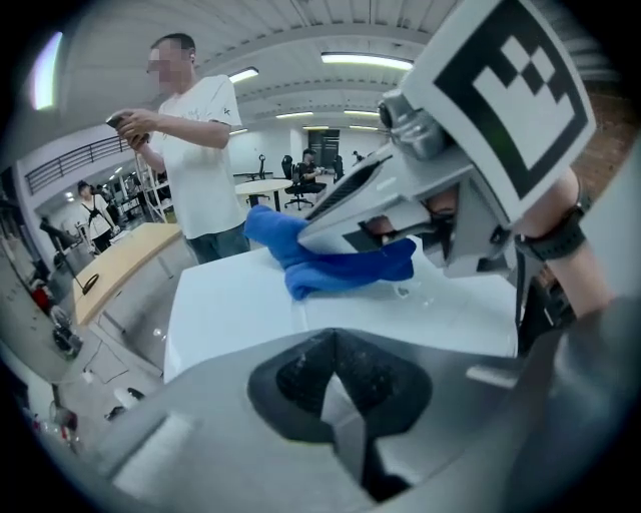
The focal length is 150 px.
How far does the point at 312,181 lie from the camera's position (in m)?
2.791

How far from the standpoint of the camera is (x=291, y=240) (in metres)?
0.138

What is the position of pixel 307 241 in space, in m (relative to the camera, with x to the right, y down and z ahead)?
(-0.016, -0.010, 0.125)

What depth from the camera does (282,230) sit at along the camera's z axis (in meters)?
0.138

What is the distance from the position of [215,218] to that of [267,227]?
0.716m

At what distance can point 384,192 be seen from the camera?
0.252 feet

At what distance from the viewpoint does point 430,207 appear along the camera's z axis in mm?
69

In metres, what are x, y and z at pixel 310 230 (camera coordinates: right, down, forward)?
(-0.012, -0.018, 0.118)

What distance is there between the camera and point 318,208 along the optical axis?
0.143 m

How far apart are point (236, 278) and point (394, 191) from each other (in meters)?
0.171

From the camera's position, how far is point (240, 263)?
0.191 metres

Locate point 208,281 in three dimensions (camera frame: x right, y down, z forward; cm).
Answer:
(-14.0, 3.3, 15.0)

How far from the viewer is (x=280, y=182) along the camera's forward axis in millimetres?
2065

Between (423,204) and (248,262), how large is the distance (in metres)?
0.203

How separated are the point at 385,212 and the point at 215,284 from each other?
183 millimetres

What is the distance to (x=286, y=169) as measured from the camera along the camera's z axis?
263.5 cm
